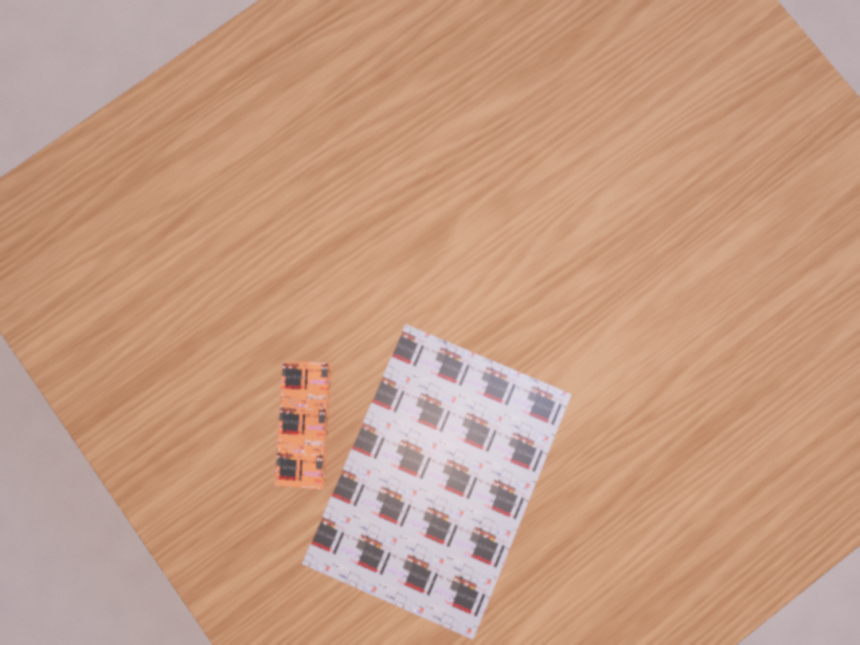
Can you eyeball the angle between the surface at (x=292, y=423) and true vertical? 70 deg
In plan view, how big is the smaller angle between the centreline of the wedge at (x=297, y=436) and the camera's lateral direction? 88 deg
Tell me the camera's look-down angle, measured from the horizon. 83 deg
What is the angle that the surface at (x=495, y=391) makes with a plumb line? 90 deg
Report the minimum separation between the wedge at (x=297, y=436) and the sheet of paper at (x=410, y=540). 0.5 in
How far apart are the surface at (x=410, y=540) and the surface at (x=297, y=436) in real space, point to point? 6.9 in
